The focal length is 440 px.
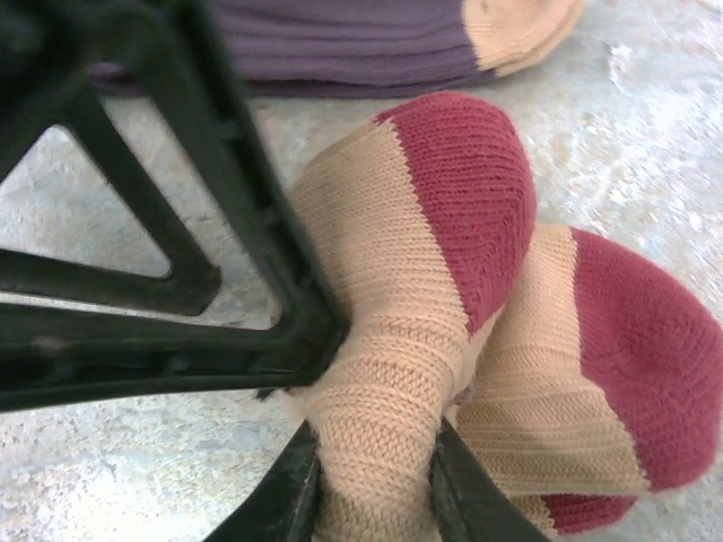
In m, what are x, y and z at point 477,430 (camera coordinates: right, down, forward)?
(0.025, 0.036, 0.098)

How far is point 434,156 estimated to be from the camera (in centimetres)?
8.4

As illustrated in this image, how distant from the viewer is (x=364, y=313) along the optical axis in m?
0.083

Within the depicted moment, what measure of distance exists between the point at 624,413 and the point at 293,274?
69 millimetres

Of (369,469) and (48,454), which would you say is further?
(48,454)

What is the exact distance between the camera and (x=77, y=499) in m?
0.117

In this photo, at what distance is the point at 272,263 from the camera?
0.071m

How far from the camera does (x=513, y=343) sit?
0.100 metres

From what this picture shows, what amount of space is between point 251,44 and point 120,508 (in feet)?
0.543

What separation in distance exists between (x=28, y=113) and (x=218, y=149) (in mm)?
20

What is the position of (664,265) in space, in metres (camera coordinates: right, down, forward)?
(0.090, -0.002, 0.132)

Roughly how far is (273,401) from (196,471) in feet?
0.088

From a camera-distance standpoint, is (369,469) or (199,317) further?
(199,317)

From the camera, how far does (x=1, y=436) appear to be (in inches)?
4.99

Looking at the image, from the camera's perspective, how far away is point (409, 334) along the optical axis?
7.5 centimetres

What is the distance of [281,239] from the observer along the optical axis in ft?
0.236

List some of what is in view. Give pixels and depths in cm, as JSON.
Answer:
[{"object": "beige sock", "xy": [384, 374], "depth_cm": 7.2}, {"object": "purple sock", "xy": [340, 38], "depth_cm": 17.2}]
